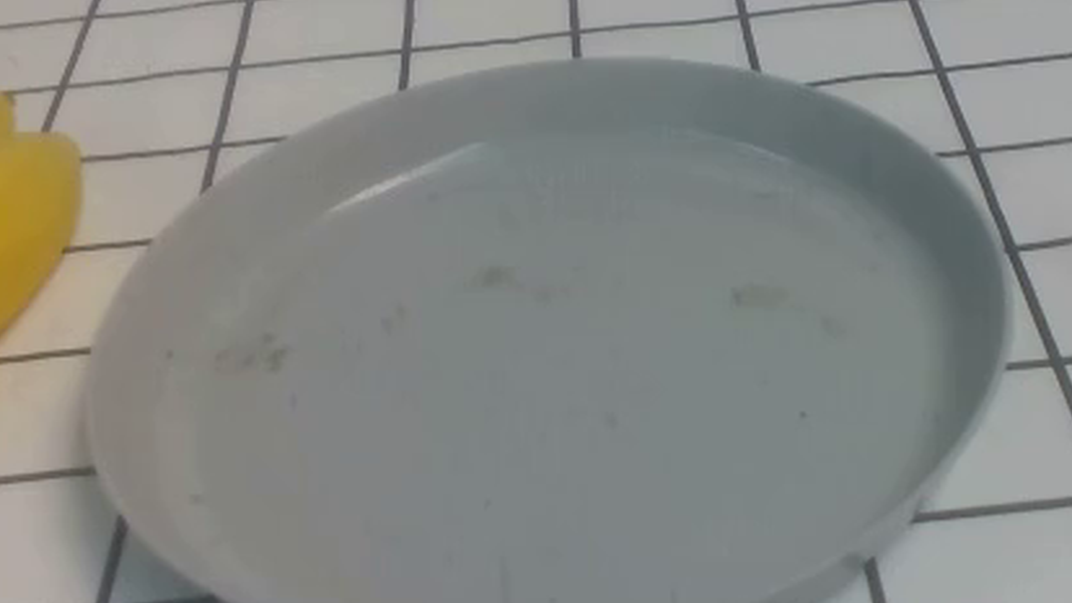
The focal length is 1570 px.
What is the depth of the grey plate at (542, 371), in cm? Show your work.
True size: about 18.5 cm
Edges: (89, 400), (1004, 342)
Size in the image = sqrt((1004 - 89)^2 + (400 - 342)^2) = 917 px
Distance = focal length * true size / size in the image = 1570 * 18.5 / 917 = 31.7 cm
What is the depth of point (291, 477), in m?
0.319
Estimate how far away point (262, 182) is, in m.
0.375
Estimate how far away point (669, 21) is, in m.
0.457
